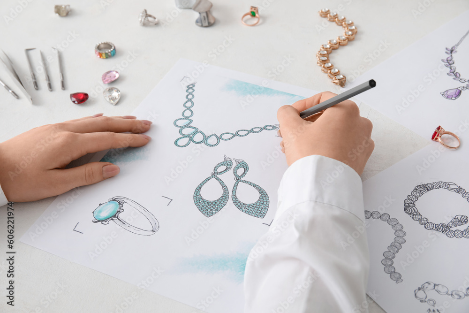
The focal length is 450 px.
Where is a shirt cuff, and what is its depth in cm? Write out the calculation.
Pixel: (321, 185)
Opposite edges: (281, 181), (361, 189)
Apparent size = sqrt((361 - 281)^2 + (189 - 181)^2) = 80 px
True size: about 8.8 cm
Distance from the camera = focal length * true size / apparent size = 450 * 8.8 / 80 = 49.5 cm
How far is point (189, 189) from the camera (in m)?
0.544
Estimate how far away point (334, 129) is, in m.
0.534
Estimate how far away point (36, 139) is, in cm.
54.7
